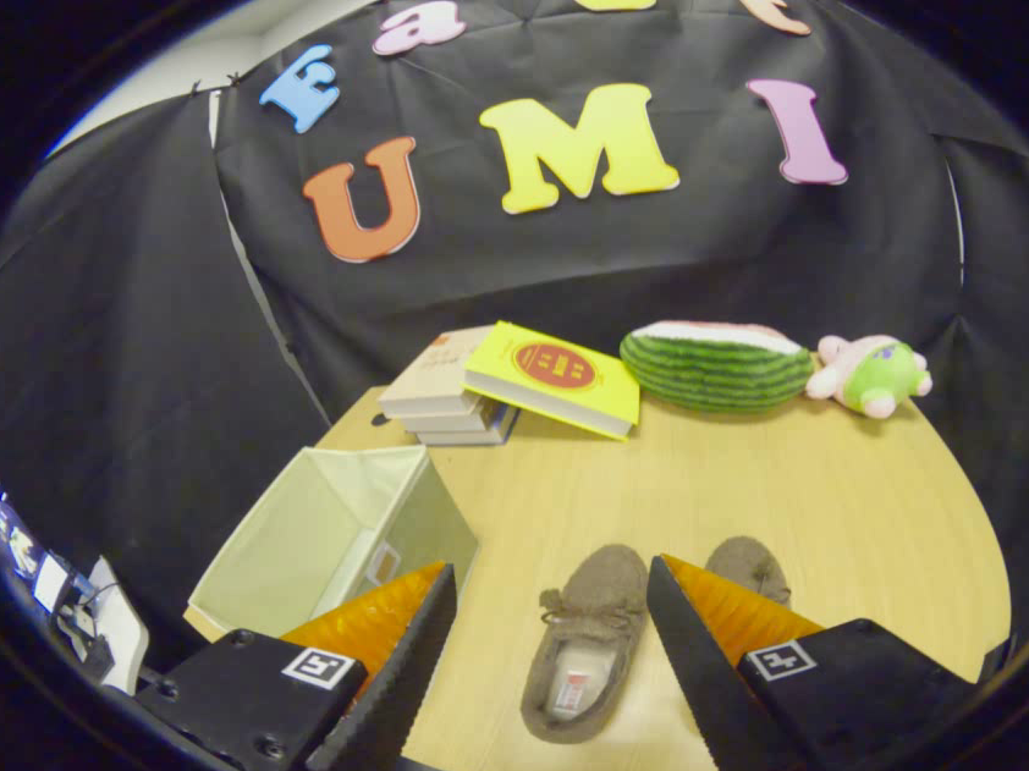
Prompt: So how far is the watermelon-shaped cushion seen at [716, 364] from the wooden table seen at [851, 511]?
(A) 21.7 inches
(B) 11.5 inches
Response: B

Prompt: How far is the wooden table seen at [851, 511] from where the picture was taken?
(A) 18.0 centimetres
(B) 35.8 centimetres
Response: B

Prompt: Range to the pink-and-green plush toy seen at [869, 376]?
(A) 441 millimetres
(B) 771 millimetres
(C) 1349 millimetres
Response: A

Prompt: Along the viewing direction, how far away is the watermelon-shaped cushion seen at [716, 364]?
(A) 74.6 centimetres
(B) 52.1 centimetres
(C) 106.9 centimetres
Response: B

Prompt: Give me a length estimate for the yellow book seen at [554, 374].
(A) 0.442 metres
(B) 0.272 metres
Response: B

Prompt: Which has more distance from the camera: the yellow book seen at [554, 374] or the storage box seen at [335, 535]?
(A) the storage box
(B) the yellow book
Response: B

